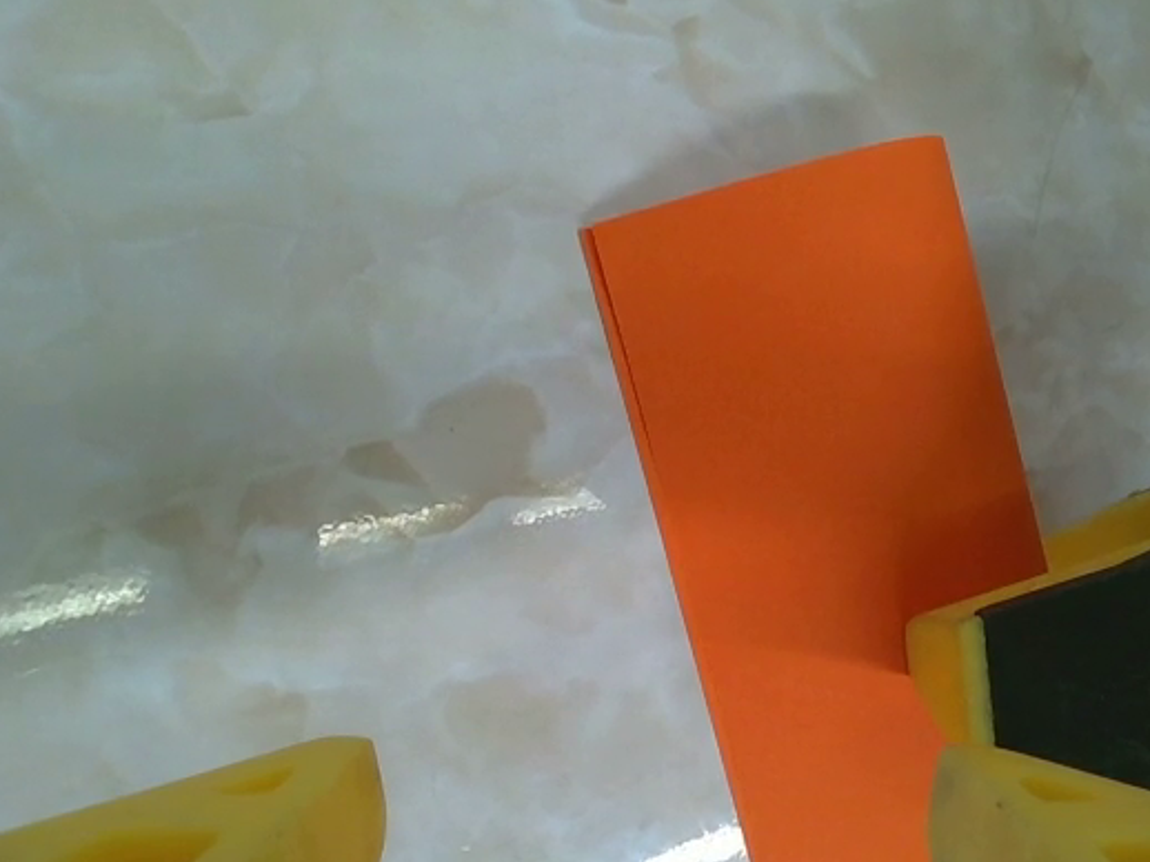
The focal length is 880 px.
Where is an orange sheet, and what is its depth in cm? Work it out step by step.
Location: (795, 318)
Opposite edges: (686, 625), (1034, 534)
Apparent size = sqrt((1034 - 686)**2 + (625 - 534)**2) = 360 px
Physical size ~ 7.9 cm
Distance from the camera = focal length * physical size / apparent size = 880 * 7.9 / 360 = 19.3 cm
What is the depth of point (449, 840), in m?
0.166
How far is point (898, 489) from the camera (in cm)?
18.5
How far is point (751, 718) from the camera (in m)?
0.189
